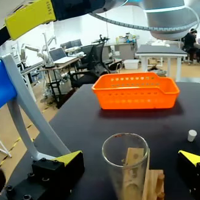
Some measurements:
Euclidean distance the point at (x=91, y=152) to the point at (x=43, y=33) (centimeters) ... 306.3
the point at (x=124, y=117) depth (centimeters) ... 41.0
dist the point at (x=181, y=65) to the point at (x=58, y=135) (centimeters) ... 419.8
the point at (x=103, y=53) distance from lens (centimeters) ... 382.0
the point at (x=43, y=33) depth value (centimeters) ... 251.1
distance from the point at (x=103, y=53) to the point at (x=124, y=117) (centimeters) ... 372.1
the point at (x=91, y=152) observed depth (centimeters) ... 31.0
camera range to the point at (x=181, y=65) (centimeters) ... 338.9
